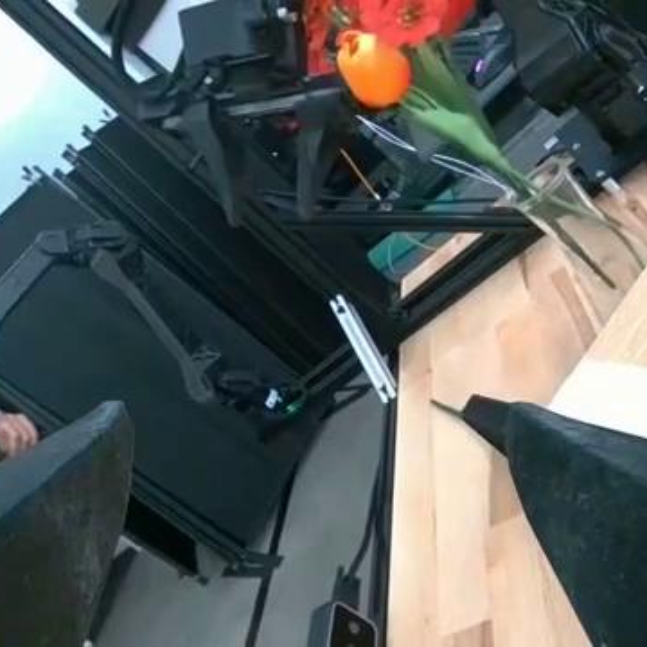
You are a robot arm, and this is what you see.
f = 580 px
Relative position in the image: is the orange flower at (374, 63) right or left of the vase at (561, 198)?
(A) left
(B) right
A

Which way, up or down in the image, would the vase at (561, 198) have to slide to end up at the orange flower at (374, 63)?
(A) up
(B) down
A

